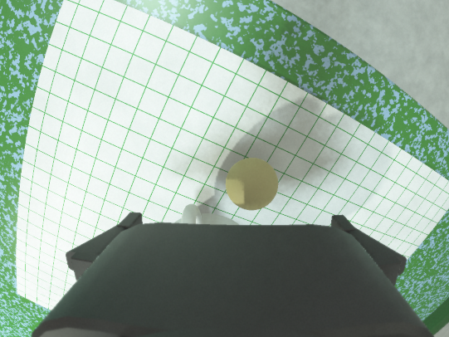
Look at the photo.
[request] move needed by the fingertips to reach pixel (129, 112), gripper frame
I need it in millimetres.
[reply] left: 81 / up: 58 / forward: 67
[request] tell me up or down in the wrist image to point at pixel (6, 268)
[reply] down
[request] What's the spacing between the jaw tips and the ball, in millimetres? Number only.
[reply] 52
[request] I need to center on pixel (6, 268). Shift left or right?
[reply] left
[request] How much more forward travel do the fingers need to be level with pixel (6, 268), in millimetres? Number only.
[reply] 104
